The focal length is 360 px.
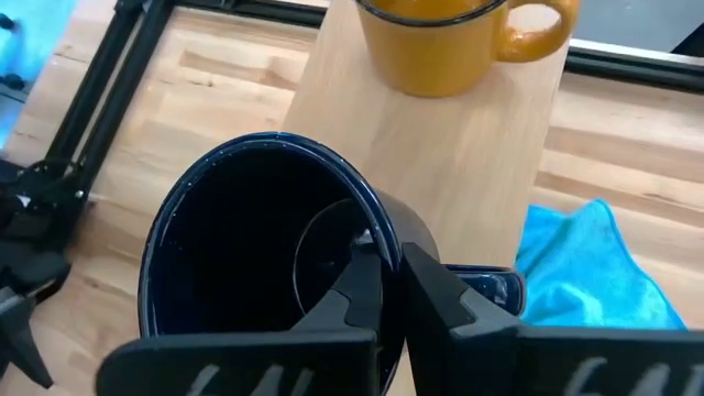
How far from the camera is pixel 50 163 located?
0.492 metres

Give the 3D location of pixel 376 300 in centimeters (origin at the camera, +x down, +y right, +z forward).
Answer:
(2.0, 0.4, 7.0)

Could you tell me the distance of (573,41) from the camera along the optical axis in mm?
409

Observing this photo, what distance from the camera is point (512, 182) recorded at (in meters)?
0.254

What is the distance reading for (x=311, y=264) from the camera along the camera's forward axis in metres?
0.163

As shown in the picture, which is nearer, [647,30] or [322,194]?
[322,194]

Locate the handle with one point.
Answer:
(484,288)

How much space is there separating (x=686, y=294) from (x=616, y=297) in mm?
71

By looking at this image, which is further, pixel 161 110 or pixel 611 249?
pixel 161 110

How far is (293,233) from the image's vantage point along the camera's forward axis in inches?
6.45

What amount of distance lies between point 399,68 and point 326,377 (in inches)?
9.34

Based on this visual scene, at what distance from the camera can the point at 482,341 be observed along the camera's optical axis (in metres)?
0.048

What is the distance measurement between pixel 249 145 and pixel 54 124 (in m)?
0.609

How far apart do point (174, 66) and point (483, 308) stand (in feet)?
1.908

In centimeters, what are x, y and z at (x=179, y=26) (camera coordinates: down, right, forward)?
(-26.0, -27.0, 53.7)

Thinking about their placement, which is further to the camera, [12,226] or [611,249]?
[12,226]

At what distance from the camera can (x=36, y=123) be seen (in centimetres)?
54.5

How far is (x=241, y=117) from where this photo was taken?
0.478 m
